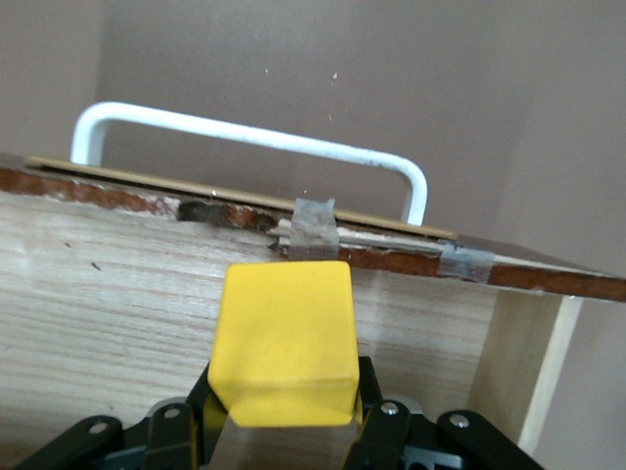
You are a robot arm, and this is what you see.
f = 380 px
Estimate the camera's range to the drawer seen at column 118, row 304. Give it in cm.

Estimated at 21.8cm.

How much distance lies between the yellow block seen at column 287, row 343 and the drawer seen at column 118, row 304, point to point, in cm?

13.5cm

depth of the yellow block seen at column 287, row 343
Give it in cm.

13.1cm or so.

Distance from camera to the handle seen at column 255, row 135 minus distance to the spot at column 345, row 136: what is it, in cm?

Looks like -14.8cm.

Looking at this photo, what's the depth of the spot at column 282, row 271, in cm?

The spot at column 282, row 271 sits about 14.1cm away.

